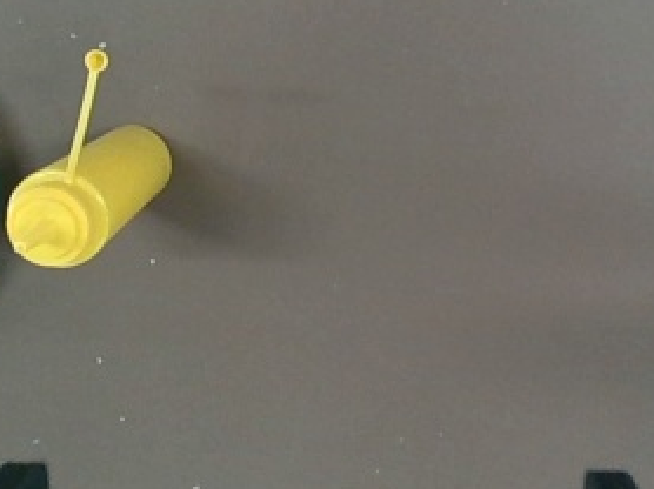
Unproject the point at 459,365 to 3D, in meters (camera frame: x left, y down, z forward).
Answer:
(-0.086, 0.077, 0.592)

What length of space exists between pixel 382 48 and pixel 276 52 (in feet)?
0.209

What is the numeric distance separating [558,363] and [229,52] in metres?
0.286

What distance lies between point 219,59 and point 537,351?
27.2 cm

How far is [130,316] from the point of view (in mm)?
595

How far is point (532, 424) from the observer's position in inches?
23.68

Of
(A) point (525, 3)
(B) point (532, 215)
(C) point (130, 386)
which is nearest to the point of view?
(A) point (525, 3)

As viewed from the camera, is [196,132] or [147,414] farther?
[147,414]

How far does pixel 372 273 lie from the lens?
1.895 feet

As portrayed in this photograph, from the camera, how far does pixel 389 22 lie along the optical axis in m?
0.534

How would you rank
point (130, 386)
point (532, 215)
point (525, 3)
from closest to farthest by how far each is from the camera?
1. point (525, 3)
2. point (532, 215)
3. point (130, 386)

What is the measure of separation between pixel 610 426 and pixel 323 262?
0.716 ft

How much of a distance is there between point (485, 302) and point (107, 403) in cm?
25.4

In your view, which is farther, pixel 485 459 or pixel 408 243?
pixel 485 459

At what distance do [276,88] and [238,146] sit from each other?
4.3cm

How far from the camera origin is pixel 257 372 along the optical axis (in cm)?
60.1

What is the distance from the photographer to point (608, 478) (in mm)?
146

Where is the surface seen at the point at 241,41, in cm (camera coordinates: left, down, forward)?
(5.1, -12.2, 54.2)

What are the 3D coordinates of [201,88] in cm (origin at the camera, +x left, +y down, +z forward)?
(7.6, -9.5, 55.2)

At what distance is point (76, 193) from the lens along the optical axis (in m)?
0.427

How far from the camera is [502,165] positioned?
0.554 metres

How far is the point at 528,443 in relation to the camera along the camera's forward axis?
60.5 cm
